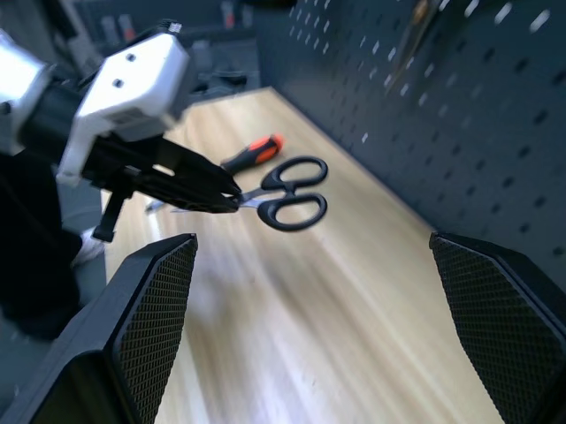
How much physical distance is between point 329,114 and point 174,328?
451mm

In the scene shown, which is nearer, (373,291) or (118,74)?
(118,74)

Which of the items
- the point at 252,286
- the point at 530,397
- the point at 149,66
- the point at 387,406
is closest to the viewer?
the point at 530,397

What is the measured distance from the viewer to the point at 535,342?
64mm

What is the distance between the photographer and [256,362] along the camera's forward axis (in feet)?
0.882

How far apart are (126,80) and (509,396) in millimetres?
194

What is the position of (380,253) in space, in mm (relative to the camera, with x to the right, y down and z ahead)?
(97, 41, 339)

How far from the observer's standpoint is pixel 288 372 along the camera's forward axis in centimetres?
26.2

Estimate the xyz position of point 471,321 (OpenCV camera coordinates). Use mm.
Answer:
(46, 26, 84)

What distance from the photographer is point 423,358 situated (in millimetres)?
263

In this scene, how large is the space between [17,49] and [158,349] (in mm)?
211

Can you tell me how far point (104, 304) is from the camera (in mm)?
67

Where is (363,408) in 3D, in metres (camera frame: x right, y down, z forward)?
(0.057, 0.137, 0.240)

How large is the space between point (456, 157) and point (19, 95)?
0.323 meters

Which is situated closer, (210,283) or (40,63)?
(40,63)

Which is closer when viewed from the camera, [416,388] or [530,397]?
[530,397]

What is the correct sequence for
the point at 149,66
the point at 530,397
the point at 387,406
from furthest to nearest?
the point at 387,406
the point at 149,66
the point at 530,397

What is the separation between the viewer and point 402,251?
0.338 metres

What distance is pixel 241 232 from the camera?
0.369m

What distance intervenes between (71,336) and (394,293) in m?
0.286

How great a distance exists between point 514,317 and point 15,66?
248mm

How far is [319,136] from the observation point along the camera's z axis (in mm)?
510

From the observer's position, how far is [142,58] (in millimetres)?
178
